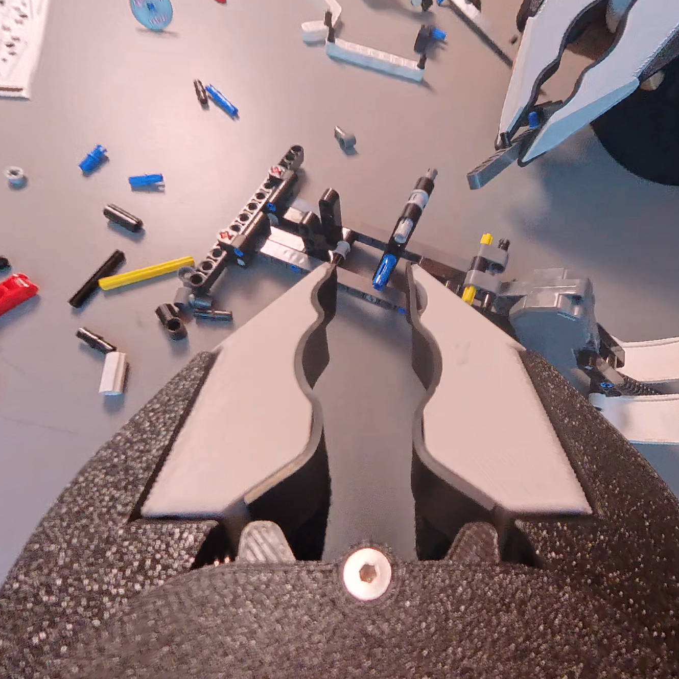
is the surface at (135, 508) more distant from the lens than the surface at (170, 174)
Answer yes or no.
No
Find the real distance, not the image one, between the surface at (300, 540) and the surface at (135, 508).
0.110 m
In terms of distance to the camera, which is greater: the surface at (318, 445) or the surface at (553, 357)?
The surface at (553, 357)
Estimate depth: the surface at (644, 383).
0.188 m
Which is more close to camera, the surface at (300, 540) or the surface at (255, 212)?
The surface at (300, 540)
